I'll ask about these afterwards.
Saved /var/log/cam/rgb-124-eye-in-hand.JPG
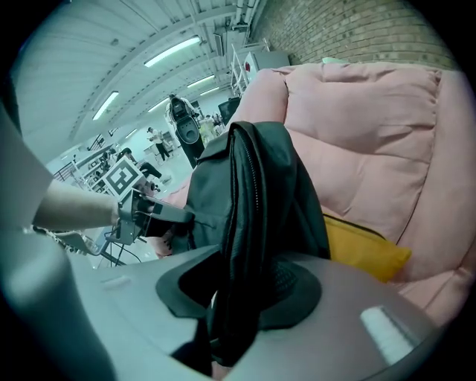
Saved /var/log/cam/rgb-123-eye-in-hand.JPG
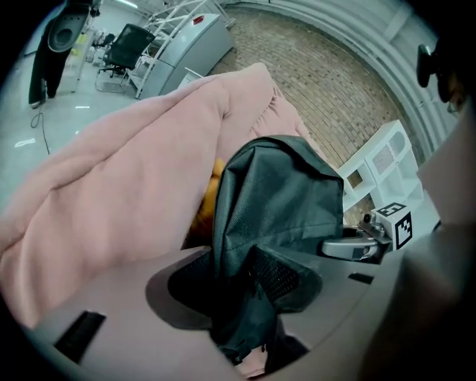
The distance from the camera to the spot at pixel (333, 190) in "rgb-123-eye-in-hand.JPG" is 14 centimeters.
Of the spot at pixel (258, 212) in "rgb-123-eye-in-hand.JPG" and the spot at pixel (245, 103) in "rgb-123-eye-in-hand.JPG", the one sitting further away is the spot at pixel (245, 103) in "rgb-123-eye-in-hand.JPG".
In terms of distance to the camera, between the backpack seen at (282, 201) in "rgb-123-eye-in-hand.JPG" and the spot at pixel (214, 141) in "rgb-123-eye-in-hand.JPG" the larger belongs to the spot at pixel (214, 141) in "rgb-123-eye-in-hand.JPG".
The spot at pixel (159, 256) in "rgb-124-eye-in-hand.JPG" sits 30 centimeters from the camera.
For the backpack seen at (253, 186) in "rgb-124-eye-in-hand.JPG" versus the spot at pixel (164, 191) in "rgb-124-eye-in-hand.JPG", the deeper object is the spot at pixel (164, 191) in "rgb-124-eye-in-hand.JPG".
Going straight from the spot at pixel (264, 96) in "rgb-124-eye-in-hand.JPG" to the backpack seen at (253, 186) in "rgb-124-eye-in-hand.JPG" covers 34 centimeters.
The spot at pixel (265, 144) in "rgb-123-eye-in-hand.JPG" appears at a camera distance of 12 centimeters.
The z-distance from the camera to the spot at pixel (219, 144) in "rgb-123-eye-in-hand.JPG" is 22 centimeters.
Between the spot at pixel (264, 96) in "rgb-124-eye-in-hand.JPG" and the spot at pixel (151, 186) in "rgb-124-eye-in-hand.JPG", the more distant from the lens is the spot at pixel (264, 96) in "rgb-124-eye-in-hand.JPG".
